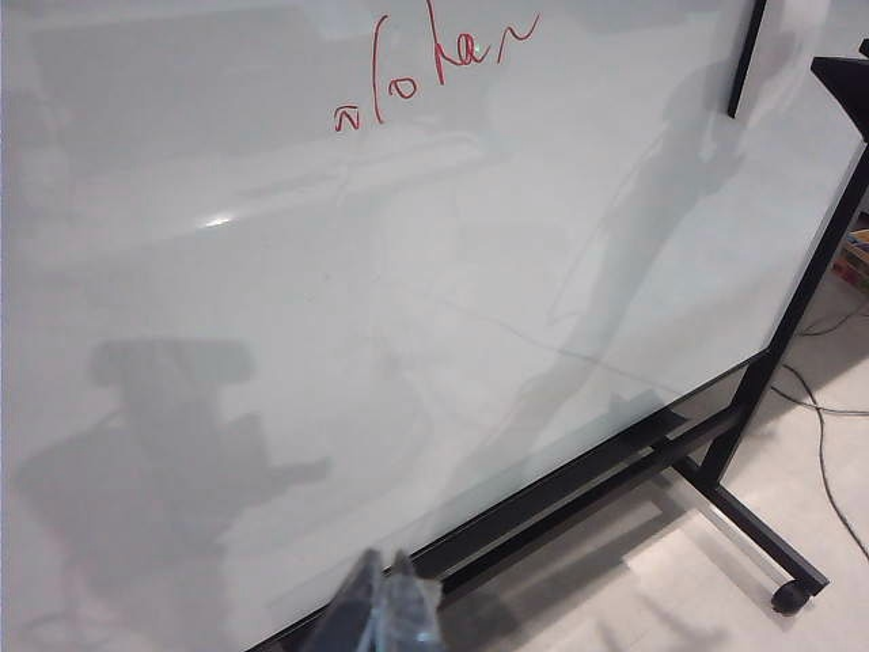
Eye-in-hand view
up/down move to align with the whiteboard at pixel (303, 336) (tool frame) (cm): down by 10.0
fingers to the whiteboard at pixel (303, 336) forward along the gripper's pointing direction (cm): 24.8
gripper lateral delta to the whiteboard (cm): left by 7.7
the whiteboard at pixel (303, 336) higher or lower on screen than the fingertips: higher
